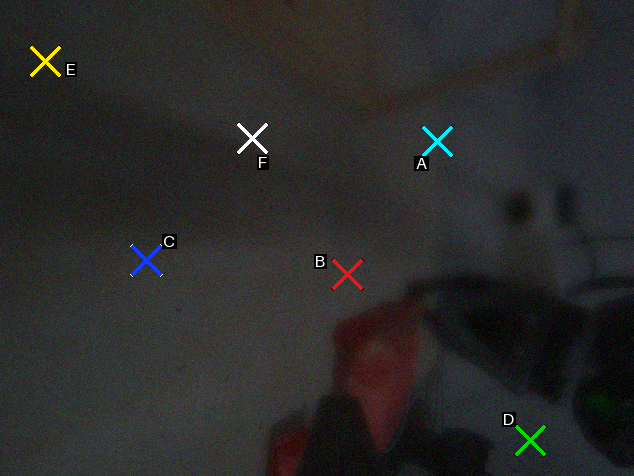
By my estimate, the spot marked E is 137 millimeters from the camera.
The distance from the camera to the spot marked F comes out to 229 millimeters.
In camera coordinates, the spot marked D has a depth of 608 millimeters.
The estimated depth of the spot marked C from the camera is 167 millimeters.
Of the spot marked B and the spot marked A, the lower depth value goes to the spot marked B.
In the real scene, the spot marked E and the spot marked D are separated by 976 millimeters, point to point.
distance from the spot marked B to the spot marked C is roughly 230 millimeters
